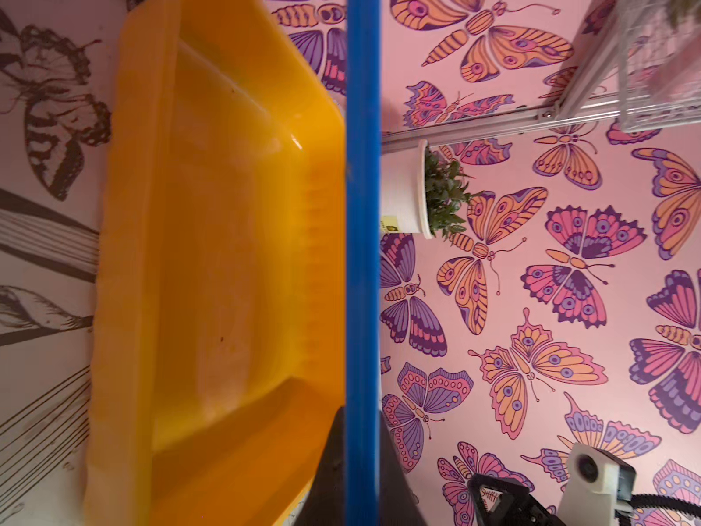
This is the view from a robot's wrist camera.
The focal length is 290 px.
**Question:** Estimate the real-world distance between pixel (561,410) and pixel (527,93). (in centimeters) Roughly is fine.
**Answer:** Approximately 61 centimeters

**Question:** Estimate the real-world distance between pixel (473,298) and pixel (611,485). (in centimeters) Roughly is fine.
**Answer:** Approximately 43 centimeters

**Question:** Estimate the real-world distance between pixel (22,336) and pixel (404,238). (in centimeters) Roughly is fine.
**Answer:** Approximately 65 centimeters

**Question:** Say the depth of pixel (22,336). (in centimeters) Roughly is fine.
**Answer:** Approximately 15 centimeters

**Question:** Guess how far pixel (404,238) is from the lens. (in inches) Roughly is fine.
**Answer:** Approximately 29 inches

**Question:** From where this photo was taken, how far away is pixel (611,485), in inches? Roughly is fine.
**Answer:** Approximately 10 inches

